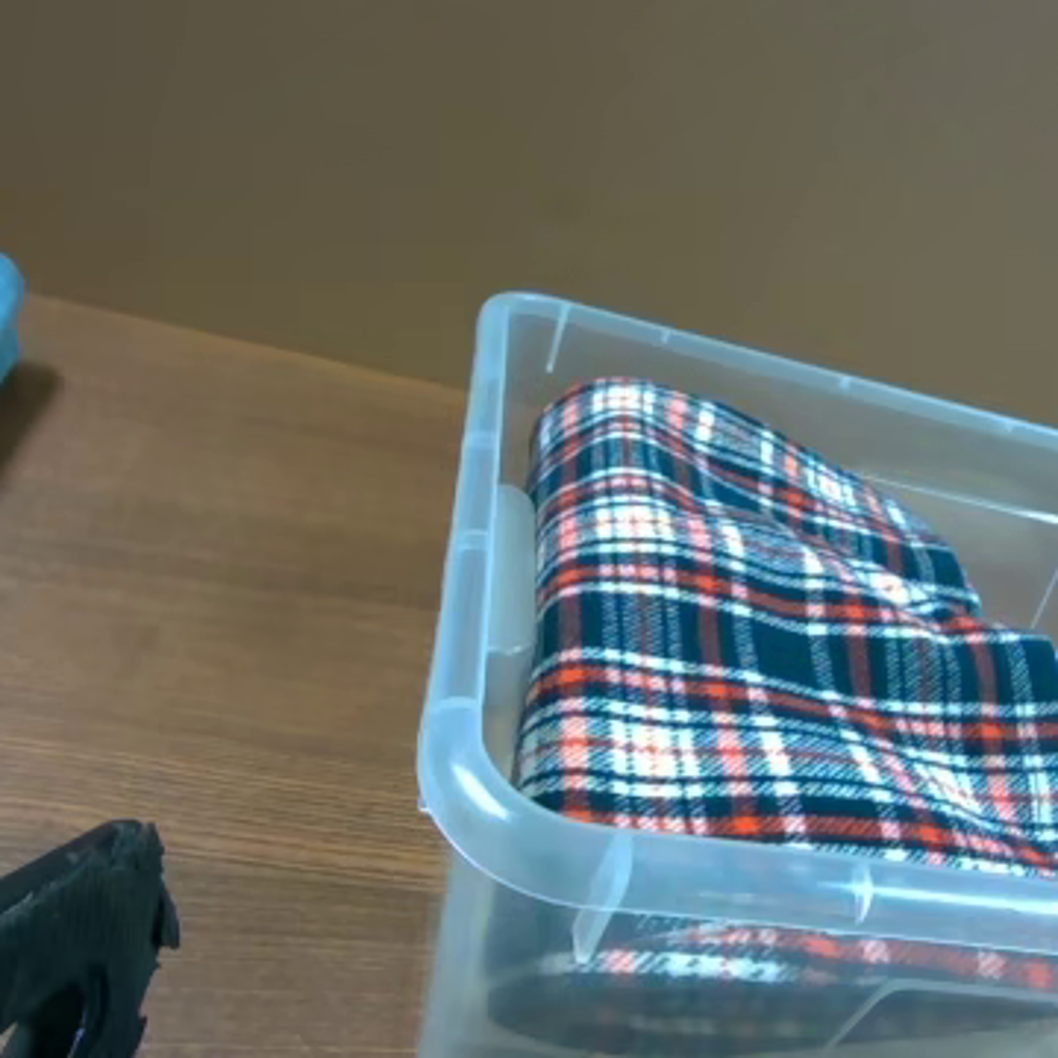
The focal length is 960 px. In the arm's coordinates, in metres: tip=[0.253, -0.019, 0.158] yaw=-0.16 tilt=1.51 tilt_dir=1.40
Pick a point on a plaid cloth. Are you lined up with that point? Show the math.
Plaid cloth: pixel (789, 700)
Spot straight below the gripper: below the picture
Gap right in the picture ≈ 0.062 m
Gap up in the picture ≈ 0.128 m
Picture right, in the arm's axes = (cos(yaw), sin(yaw)) = (cos(-0.16), sin(-0.16)) = (0.987, -0.159)
Picture up, in the arm's axes = (-sin(yaw), cos(yaw)) = (0.159, 0.987)
Move = gap right * picture right + gap up * picture up = 0.062 * (0.987, -0.159) + 0.128 * (0.159, 0.987) = (0.082, 0.116) m
New position = tip + move = (0.253, -0.019) + (0.082, 0.116) = (0.335, 0.097) m
Distance to move = sqrt(0.082^2 + 0.116^2) = 0.142 m
Lined up (within 0.02 m)? 0.142 >= 0.02, so no
